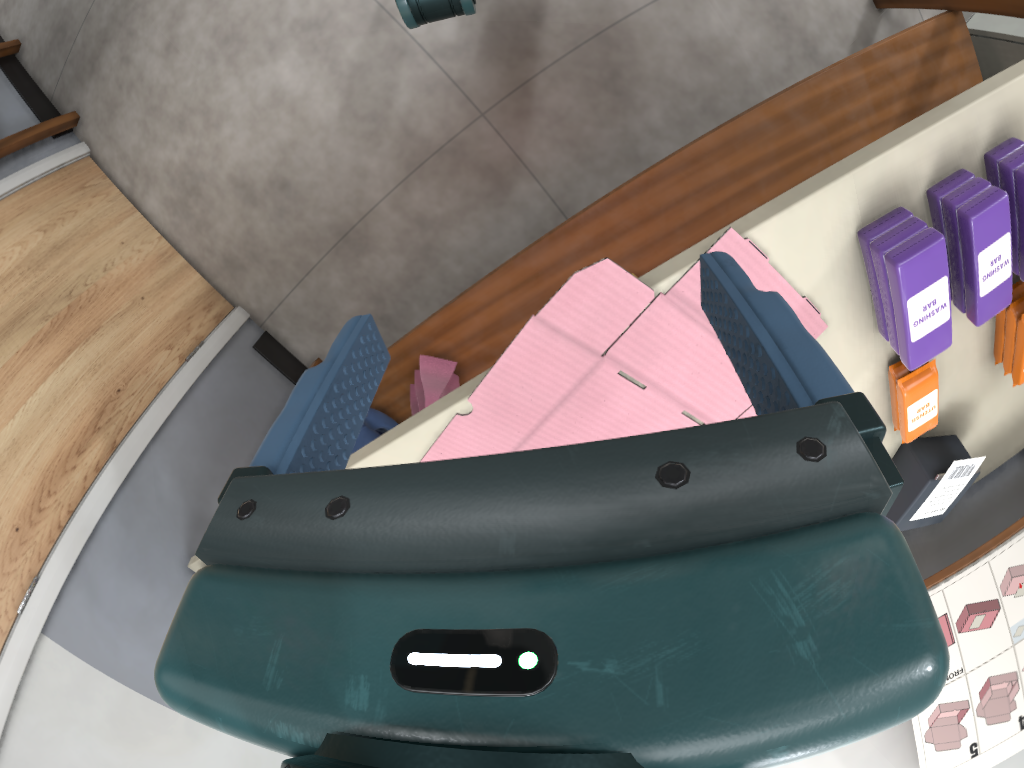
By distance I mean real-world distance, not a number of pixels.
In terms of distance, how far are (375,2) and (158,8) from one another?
0.665 m

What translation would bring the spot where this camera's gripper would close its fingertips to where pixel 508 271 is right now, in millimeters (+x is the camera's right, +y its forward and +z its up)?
(-14, 734, 194)

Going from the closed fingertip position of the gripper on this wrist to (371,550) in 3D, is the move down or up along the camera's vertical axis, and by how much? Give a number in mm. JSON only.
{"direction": "down", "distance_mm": 49}

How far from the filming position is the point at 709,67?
0.811m

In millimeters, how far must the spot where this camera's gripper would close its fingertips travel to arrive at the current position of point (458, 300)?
803

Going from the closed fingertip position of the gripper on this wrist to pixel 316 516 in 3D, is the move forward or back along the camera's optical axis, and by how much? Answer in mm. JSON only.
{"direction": "back", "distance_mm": 83}

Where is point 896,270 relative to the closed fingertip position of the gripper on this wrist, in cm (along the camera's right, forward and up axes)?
(27.6, 10.0, 5.8)

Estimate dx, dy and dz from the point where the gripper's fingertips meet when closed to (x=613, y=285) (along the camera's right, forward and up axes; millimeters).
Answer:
(71, 197, 51)

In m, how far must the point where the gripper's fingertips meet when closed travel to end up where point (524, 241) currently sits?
1.034

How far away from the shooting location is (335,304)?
1270 mm

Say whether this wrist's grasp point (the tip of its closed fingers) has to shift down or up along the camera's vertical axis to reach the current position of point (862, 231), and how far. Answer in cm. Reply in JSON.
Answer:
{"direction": "up", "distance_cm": 9.9}

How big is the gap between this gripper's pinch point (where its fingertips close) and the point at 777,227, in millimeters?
270

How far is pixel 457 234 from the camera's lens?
3.692 feet

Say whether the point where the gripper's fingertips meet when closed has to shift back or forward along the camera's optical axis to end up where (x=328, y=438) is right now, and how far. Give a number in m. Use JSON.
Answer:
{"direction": "back", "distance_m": 0.032}

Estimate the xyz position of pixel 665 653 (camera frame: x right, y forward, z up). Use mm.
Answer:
(16, 40, -27)

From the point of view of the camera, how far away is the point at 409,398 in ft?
3.632

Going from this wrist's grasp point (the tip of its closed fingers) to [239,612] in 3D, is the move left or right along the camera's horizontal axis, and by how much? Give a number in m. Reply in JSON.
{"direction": "left", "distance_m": 0.047}

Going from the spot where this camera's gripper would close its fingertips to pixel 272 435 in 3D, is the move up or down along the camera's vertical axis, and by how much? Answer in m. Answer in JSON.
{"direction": "down", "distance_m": 0.039}

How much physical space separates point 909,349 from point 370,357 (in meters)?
0.408

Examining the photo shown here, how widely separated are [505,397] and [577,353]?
81mm
